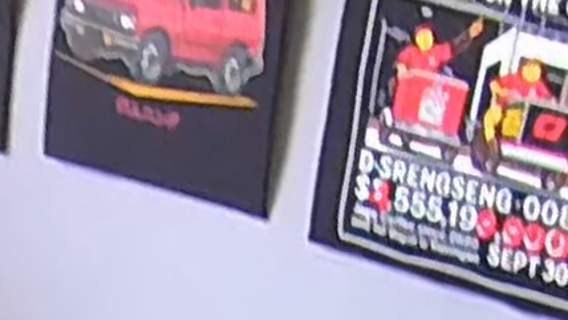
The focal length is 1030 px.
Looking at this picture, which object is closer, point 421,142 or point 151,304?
point 421,142

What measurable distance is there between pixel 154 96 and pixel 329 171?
0.237 meters

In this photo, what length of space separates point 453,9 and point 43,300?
0.742 metres

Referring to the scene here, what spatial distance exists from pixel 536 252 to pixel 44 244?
26.47 inches

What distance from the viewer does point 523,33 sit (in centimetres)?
102.3

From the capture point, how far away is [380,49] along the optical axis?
42.66 inches

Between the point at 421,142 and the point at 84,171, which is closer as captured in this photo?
the point at 421,142

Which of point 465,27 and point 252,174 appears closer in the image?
point 465,27

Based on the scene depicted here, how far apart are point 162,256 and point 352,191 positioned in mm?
298

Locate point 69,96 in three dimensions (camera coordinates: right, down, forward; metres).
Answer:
(-0.269, -0.080, 1.286)

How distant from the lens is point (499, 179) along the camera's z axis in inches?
41.76

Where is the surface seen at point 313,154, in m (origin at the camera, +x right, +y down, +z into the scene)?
(0.033, -0.006, 1.153)

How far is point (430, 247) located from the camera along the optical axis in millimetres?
1111

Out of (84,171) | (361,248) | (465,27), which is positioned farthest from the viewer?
(84,171)

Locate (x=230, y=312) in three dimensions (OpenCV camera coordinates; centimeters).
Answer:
(-6.8, 19.0, 130.4)

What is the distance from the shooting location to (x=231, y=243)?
1.250m

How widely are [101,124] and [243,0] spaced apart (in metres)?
0.256

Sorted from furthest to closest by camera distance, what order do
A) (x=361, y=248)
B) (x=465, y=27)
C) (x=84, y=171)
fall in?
(x=84, y=171) → (x=361, y=248) → (x=465, y=27)

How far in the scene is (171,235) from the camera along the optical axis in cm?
128.7

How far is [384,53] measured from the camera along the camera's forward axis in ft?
3.552

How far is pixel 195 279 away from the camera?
1.301 m

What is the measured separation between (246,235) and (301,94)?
198 millimetres

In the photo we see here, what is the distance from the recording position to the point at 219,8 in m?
1.166
